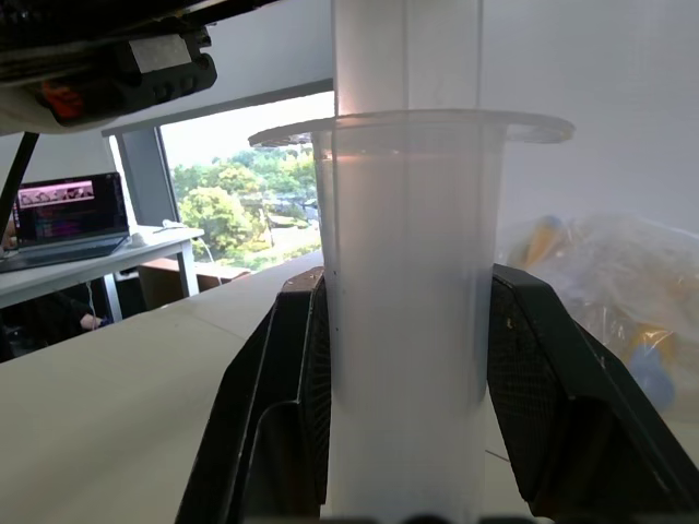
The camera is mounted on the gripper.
1. How far do you reckon the spot at column 262, row 369 is from the spot at column 406, row 469, in meters? A rough figure will do.
0.04
2. So which is further, the spot at column 406, row 469 or the spot at column 181, row 254?
spot at column 181, row 254
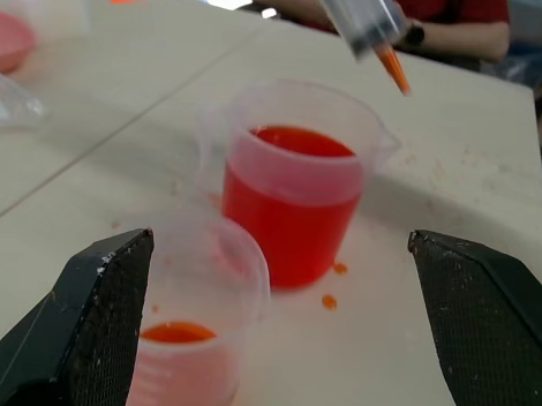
3. How far do you reckon the spot at column 159, row 183 is from the spot at column 502, row 301, in meters? A rough figure will do.
0.32
4. So which is further, the spot at column 149, row 129 or the spot at column 135, row 318?
spot at column 149, row 129
